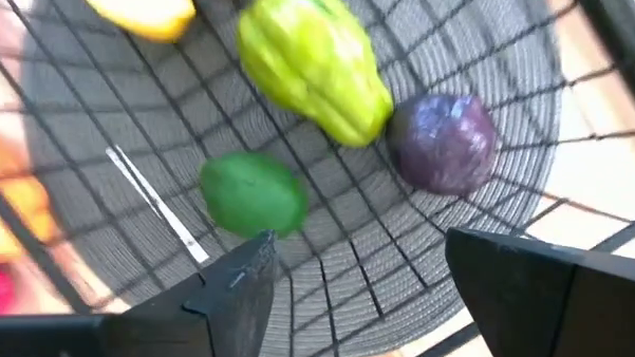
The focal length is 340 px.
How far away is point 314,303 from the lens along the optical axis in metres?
0.256

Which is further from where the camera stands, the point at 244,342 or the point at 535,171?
the point at 535,171

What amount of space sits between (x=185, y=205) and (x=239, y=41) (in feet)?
0.397

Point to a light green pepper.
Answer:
(316, 66)

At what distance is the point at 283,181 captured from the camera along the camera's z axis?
0.677 ft

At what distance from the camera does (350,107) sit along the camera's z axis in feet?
0.656

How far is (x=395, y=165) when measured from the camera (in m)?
0.219

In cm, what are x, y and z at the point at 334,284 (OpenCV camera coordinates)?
(1.3, 8.0, 25.5)

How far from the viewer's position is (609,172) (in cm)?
24.8

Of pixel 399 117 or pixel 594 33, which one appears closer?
pixel 399 117

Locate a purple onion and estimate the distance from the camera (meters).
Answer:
(445, 141), 0.192 meters

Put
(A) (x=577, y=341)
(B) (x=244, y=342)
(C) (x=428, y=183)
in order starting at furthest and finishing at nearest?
(C) (x=428, y=183) > (B) (x=244, y=342) > (A) (x=577, y=341)

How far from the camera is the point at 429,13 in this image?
0.240m

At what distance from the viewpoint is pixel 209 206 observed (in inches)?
8.63

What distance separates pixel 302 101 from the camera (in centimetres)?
20.0

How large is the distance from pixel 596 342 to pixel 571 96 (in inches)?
10.01

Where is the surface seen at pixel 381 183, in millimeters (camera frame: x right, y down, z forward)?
(47, 4, 249)

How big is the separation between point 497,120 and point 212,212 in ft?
0.687

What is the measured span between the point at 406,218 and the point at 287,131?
0.107m
